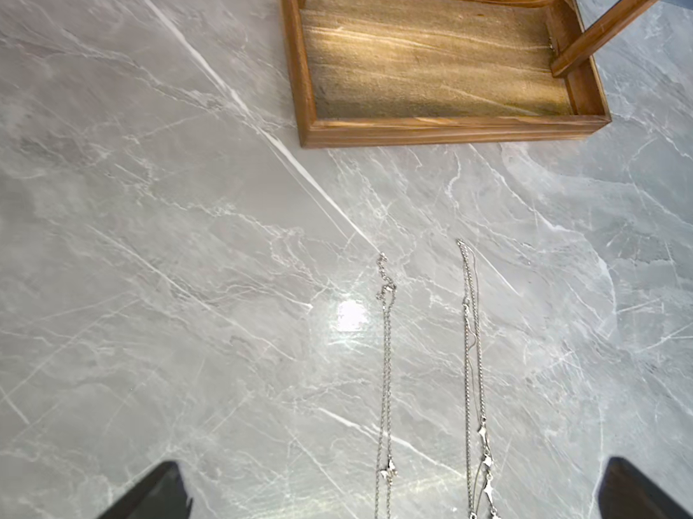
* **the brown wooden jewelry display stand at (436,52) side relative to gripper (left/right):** right
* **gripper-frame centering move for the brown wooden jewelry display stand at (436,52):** 3.9 centimetres to the right; 5.4 centimetres up
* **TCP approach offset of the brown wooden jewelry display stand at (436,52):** 37.1 centimetres
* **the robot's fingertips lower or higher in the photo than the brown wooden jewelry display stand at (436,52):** lower
